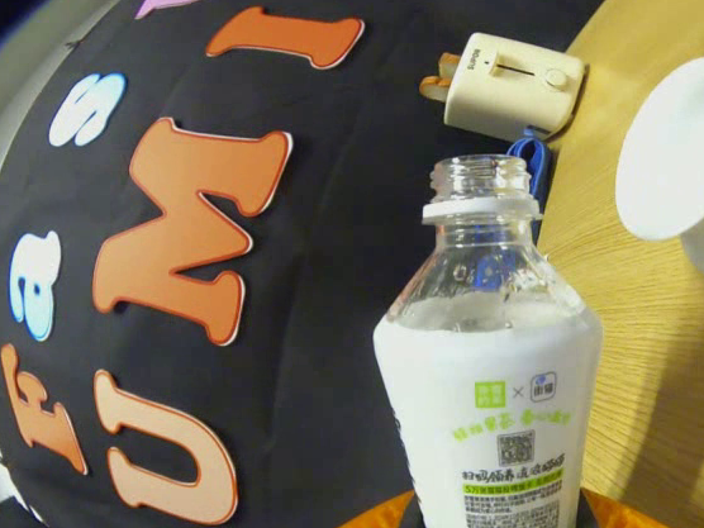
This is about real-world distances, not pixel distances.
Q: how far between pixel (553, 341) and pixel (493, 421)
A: 0.9 in
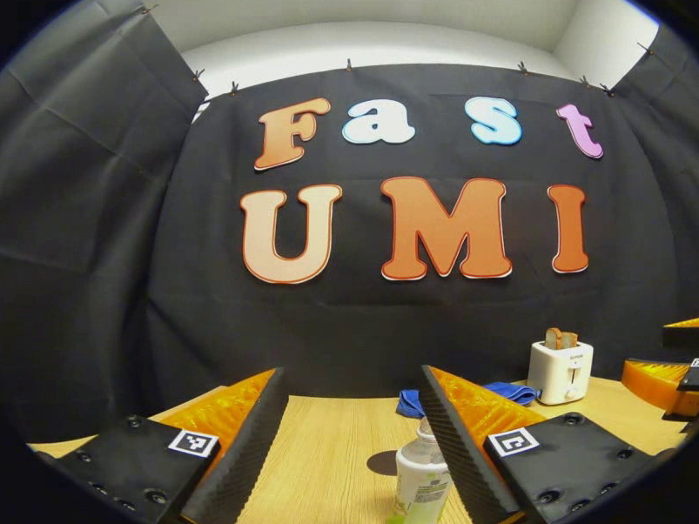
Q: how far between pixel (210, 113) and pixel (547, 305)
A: 61.9 in
